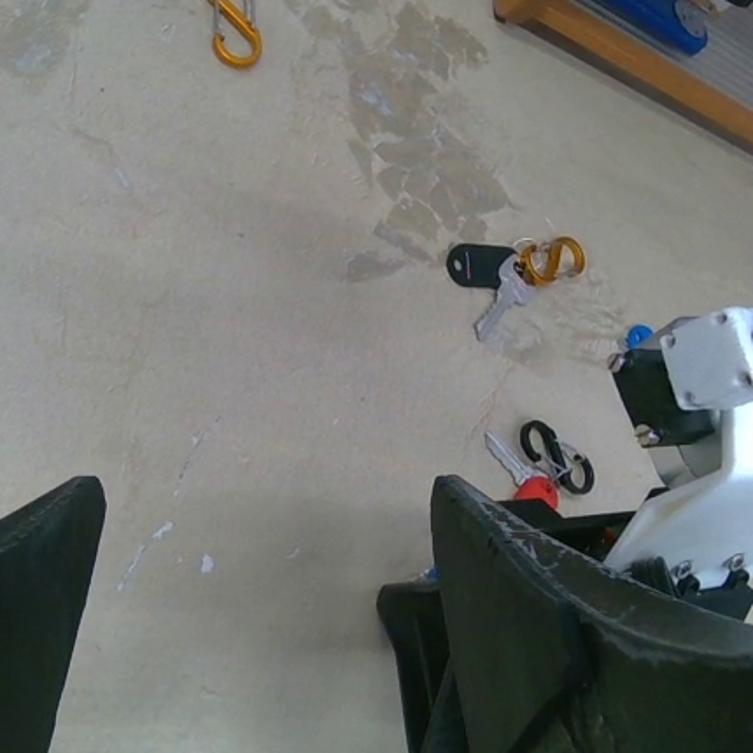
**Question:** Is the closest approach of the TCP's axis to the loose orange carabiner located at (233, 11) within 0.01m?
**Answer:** no

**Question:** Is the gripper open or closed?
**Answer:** It is open.

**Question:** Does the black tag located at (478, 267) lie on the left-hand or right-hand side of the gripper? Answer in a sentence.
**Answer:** The black tag located at (478, 267) lies to the gripper's right.

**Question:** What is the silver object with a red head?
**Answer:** It is a key with a red cover on its head.

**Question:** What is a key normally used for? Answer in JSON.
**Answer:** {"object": "key", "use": "opening and closing locks"}

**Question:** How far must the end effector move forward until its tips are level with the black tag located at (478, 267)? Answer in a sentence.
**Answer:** Ignoring sideways offset, the black tag located at (478, 267) is ahead of the fingertips along the gripper's pointing direction by 0.192m.

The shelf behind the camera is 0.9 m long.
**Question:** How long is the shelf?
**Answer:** The shelf is 0.9 m long.

